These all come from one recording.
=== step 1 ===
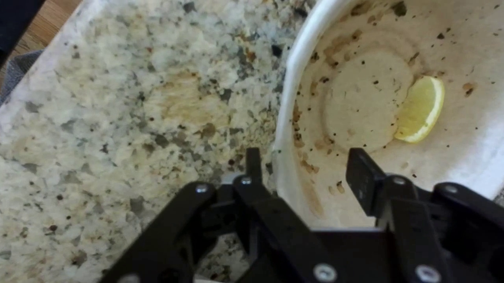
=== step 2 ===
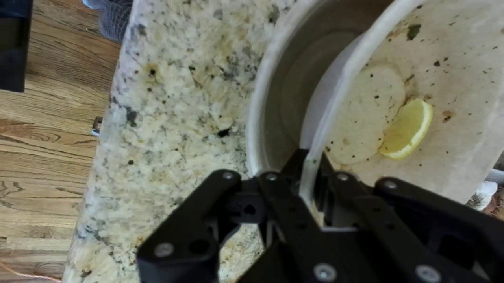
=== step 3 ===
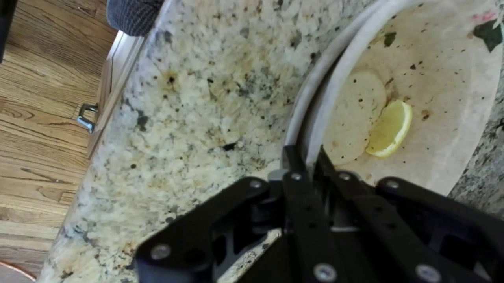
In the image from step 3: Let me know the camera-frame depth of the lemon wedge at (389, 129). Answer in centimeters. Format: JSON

{"result_cm": 26.3}

